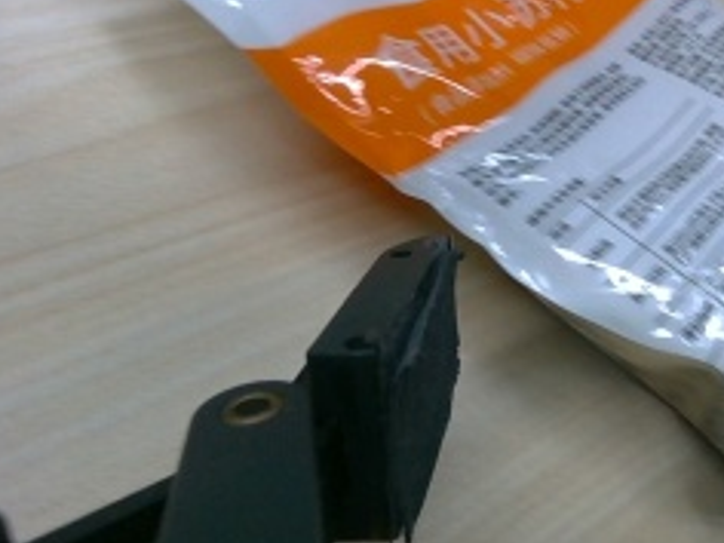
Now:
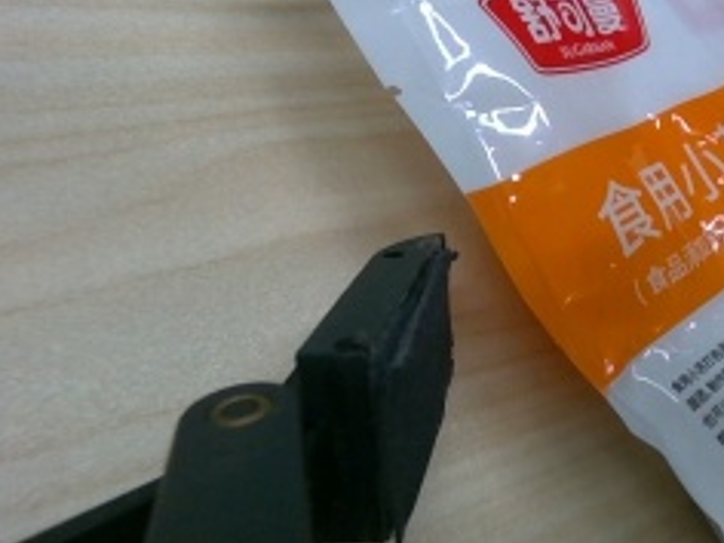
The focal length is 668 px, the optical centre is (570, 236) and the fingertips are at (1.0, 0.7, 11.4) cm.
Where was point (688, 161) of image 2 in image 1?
[472, 21]
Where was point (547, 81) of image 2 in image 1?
out of view
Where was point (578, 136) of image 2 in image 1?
[352, 8]
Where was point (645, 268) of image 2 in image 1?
[429, 96]
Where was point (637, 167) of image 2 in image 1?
[415, 26]
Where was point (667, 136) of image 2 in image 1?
[447, 4]
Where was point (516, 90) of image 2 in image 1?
out of view
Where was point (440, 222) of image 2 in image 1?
[263, 103]
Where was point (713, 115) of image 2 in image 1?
out of view
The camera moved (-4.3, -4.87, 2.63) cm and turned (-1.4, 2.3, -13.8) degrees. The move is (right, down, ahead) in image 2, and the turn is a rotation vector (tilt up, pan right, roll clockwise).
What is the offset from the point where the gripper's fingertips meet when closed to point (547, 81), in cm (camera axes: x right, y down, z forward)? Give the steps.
Match in image 1: out of view, so can't triangulate
Estimated depth ≈ 12.3 cm
Right of the camera = (x - centre x) · depth / focal length = (547 - 570) · 12.3 / 668 = -0.4 cm
Down from the camera = (y - centre y) · depth / focal length = (81 - 236) · 12.3 / 668 = -2.9 cm
Offset = (right, down, depth) - fingertips = (-0.4, -2.9, 12.3) - (1.0, 0.7, 11.4) = (-1.4, -3.6, 0.9) cm
Would the fingertips close on that exact spot? no
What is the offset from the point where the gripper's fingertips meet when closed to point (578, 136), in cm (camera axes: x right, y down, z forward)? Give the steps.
Match in image 1: (352, 8)
Lens distortion: small
Without the rotation = (352, 8) rotated by (1.4, -2.3, 13.8) degrees = (384, -63)
Parallax in y = -63 - 136 = -199 px
Pixels from centre = -63 - 236 = -299 px
Depth = (focal length · move down - pixels from centre · move ahead) / parallax = (668 · (-4.87) - (-299) · 2.63) / (-199) = (-3253.16 - (-786.37)) / (-199) = -2466.79 / (-199) = 12.4 cm
Right of the camera = (x - centre x) · depth / focal length = (578 - 570) · 12.4 / 668 = 0.1 cm
Down from the camera = (y - centre y) · depth / focal length = (136 - 236) · 12.4 / 668 = -1.9 cm
Offset = (right, down, depth) - fingertips = (0.1, -1.9, 12.4) - (1.0, 0.7, 11.4) = (-0.9, -2.6, 1.0) cm
Would the fingertips close on that exact spot? no
